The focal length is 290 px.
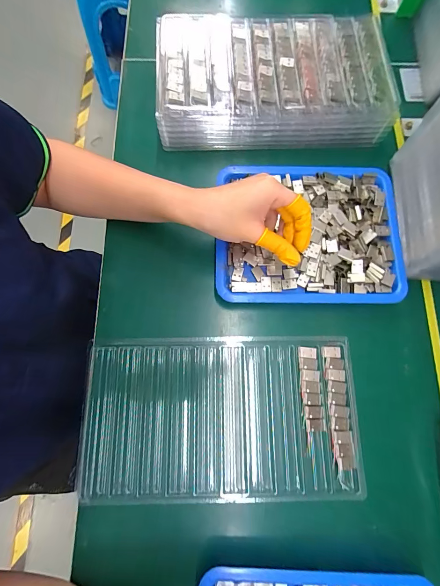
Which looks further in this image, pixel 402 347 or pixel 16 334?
pixel 402 347

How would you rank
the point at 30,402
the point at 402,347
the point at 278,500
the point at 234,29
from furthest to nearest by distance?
1. the point at 234,29
2. the point at 402,347
3. the point at 278,500
4. the point at 30,402

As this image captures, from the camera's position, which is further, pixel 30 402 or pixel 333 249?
pixel 333 249

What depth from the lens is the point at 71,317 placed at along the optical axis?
324 mm

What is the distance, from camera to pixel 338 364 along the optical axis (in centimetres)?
32.3

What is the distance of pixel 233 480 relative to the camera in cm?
29.7

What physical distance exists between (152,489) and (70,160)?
0.361 metres

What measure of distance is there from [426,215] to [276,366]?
0.757 feet

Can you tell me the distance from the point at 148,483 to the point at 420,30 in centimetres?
74.7

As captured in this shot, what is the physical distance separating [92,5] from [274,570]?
157.1 centimetres

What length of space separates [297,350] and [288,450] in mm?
105

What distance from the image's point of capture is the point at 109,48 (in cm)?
141.3

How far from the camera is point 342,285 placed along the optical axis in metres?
0.330

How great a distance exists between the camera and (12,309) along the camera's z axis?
9.01 inches

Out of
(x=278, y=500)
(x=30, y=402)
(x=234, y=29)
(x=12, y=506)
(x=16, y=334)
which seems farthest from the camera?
(x=12, y=506)

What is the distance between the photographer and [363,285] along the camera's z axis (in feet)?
1.082

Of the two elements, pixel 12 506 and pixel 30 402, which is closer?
pixel 30 402

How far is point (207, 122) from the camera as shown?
0.356 metres

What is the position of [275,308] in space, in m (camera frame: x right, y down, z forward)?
(0.067, 0.018, 0.352)

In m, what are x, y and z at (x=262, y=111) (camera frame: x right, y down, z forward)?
(0.051, -0.220, 0.352)

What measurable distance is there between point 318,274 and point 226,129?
21.3cm

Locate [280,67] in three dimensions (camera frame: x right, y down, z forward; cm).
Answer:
(7.6, -28.4, 36.5)

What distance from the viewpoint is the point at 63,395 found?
33.0 cm
